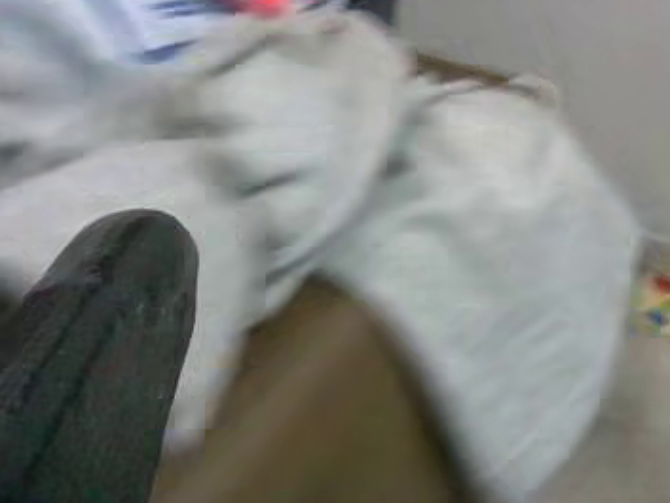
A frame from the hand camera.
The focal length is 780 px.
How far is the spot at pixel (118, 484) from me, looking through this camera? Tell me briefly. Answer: Estimated at 3.2 inches.
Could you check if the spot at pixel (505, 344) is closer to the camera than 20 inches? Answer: yep
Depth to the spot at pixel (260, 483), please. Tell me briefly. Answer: 8.6 inches or so.
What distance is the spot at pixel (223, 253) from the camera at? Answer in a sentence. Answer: The camera is 7.7 inches from the spot at pixel (223, 253).
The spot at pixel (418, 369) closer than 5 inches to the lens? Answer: nope
